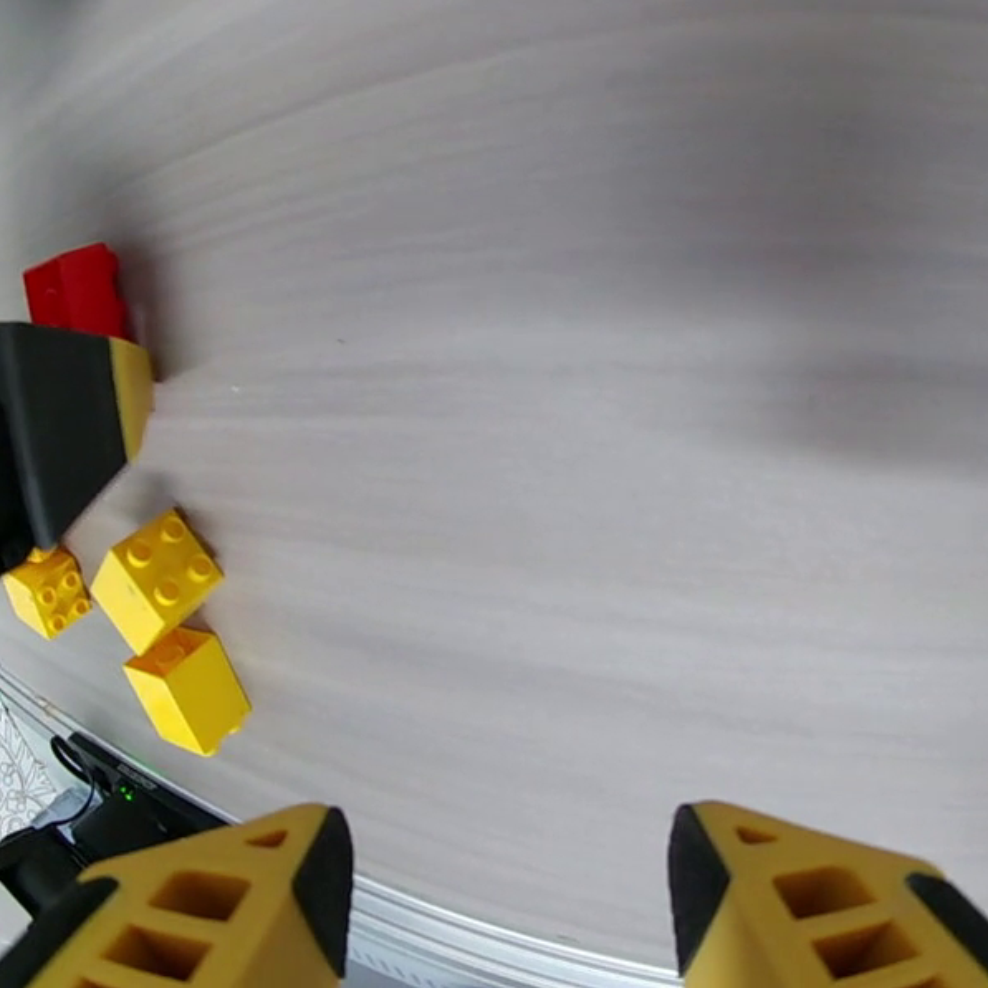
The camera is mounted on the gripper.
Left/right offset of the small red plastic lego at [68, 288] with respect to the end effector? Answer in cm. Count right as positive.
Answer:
-14.4
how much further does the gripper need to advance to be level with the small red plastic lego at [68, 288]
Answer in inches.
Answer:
5.1
